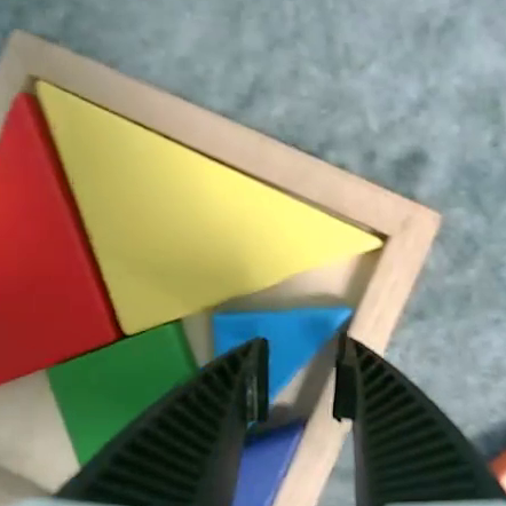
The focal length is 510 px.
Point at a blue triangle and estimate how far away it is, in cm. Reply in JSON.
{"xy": [298, 332], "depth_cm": 12.9}
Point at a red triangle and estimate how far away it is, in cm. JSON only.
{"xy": [21, 303], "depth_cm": 13.1}
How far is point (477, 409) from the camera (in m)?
0.135
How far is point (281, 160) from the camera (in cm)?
13.1
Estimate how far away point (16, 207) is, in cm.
13.2
